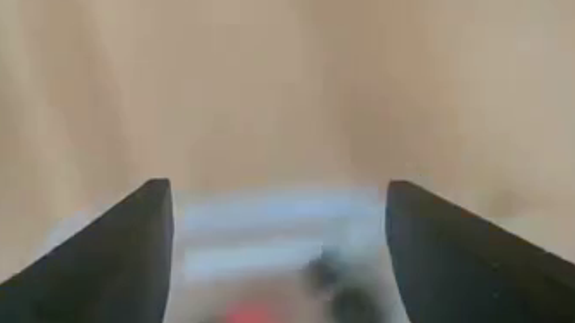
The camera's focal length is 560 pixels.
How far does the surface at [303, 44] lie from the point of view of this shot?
It's roughly 240 millimeters from the lens.
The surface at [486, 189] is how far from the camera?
Close to 231 millimeters.
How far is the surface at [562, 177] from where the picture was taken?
The depth is 225 millimeters.
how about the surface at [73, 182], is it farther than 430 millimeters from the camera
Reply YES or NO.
NO.
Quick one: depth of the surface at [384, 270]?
Maybe 239 millimeters.
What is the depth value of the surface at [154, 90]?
About 252 millimeters from the camera.
